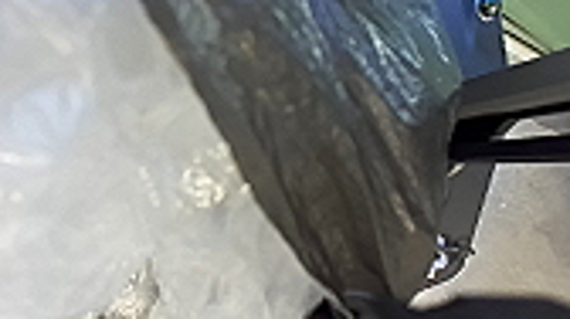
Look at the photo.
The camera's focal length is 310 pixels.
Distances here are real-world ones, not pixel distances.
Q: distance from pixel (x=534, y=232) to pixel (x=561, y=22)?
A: 70.4 centimeters
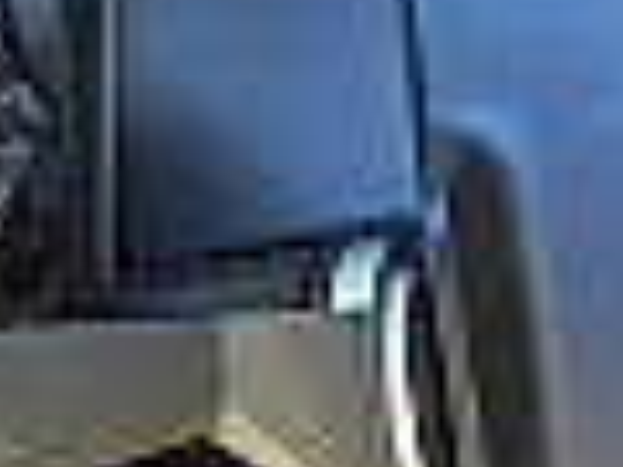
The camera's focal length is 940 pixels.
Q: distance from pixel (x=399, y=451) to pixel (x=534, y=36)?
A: 18.5 centimeters
